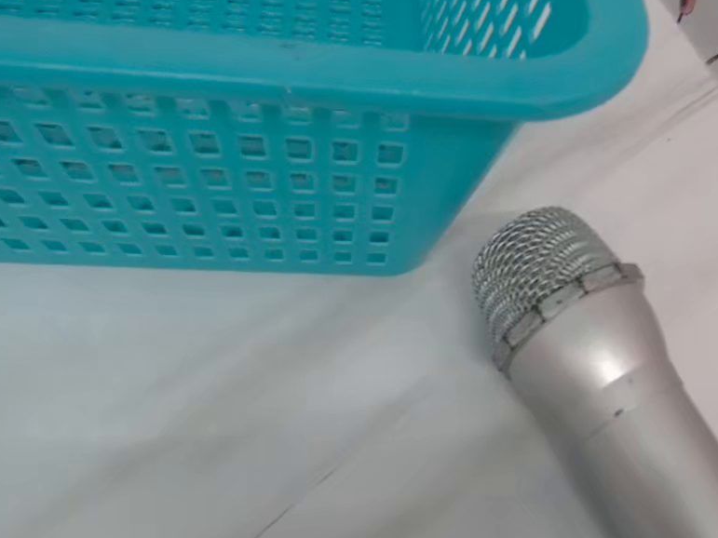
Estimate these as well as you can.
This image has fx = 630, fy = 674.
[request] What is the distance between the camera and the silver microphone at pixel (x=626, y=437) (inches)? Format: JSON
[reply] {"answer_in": 6.3}
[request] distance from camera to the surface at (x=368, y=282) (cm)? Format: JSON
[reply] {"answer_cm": 22.1}
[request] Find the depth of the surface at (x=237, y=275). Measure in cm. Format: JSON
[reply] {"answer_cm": 22.2}
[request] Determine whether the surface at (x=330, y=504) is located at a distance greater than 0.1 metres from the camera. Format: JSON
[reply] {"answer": true}
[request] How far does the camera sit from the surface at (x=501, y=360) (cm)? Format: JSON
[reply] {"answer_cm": 18.4}
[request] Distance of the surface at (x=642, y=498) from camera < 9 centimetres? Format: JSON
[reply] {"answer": false}
